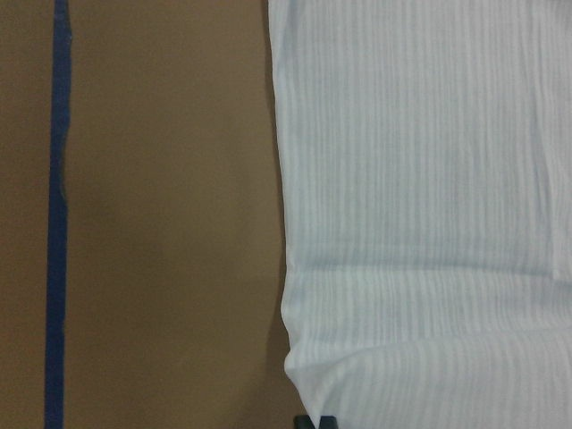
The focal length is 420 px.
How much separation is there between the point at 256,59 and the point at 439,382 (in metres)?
0.19

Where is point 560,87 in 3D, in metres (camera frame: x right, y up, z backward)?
(0.156, 0.074, -0.236)

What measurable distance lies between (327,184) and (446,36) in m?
0.11

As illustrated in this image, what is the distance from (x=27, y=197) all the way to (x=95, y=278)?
0.06 metres

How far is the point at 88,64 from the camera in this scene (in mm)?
218

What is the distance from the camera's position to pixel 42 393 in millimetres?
215

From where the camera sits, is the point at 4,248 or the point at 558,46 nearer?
the point at 4,248

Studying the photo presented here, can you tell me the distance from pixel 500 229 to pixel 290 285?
12.2 cm

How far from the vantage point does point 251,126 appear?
0.735 ft

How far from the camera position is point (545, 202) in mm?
235

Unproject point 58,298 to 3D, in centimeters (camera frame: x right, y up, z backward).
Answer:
(-11.9, -4.2, -21.6)

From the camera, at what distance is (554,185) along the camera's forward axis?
235 millimetres

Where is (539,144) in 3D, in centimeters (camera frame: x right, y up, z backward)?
(14.3, 4.1, -23.5)

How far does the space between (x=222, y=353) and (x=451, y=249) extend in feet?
0.45

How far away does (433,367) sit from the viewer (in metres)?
0.21

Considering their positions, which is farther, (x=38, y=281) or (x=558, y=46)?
(x=558, y=46)

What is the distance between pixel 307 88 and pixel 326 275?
4.03 inches

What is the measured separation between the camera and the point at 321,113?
22.7cm

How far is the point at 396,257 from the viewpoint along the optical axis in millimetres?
229

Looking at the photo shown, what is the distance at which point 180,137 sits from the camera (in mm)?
221
